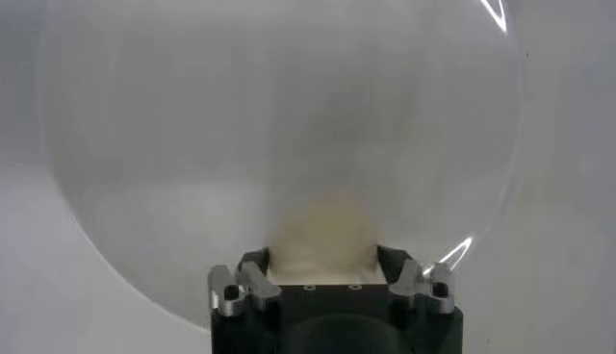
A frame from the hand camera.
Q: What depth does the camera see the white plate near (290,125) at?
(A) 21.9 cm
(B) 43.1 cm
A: (A) 21.9 cm
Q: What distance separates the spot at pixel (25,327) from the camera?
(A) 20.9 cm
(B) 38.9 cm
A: (A) 20.9 cm
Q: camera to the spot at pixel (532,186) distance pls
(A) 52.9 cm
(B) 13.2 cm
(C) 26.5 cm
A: (C) 26.5 cm
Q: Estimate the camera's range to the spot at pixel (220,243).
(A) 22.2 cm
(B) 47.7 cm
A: (A) 22.2 cm
